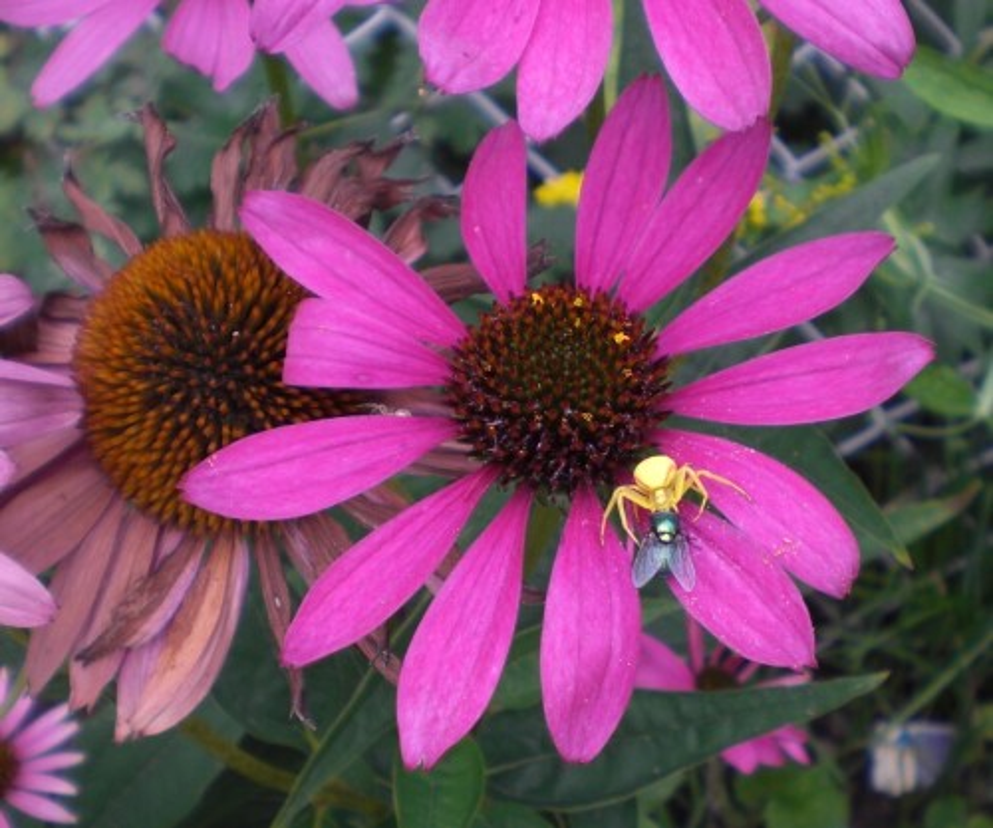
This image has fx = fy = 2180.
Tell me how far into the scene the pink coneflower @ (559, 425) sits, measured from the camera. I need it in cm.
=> 29.6 cm
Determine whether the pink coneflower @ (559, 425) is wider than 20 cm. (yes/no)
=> no
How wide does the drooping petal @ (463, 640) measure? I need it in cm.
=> 1.2 cm
